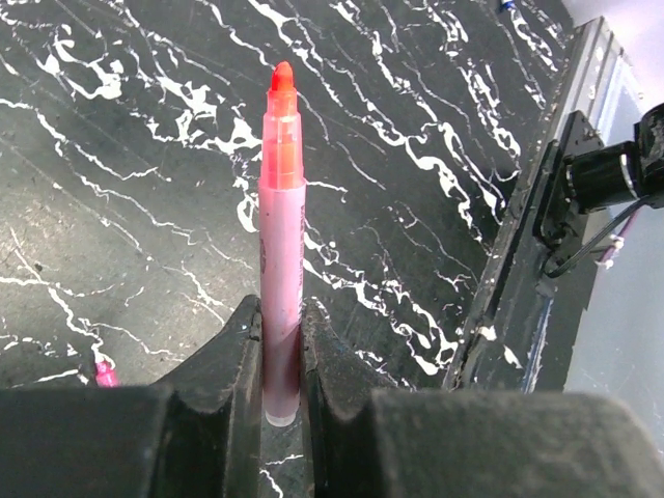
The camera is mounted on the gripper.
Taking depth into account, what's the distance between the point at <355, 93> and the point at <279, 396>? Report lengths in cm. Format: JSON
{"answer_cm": 28.9}
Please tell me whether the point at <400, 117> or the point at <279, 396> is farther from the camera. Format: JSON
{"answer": "point at <400, 117>"}
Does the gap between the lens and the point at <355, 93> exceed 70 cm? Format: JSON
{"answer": false}
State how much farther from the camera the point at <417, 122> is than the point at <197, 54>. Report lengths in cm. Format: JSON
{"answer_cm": 11.7}
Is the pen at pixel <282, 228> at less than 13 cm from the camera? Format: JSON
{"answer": true}
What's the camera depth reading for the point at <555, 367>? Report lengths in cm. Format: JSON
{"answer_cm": 45.7}
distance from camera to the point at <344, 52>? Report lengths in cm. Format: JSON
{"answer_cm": 35.6}
